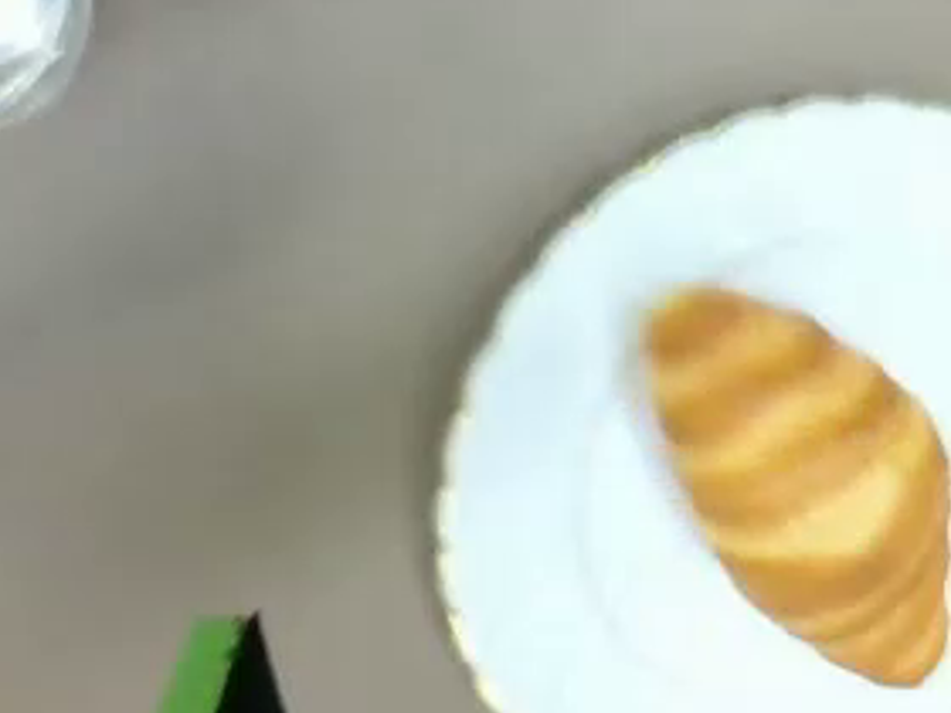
What distance is the golden-brown croissant at (803, 477) from the camera at? Tell me briefly.
0.299 metres.
The golden-brown croissant at (803, 477) width? Tell me briefly.
0.068 metres or so.
What's the depth of the round white plate at (565, 589) in this frame? Tell me briefly.
0.326 metres from the camera.
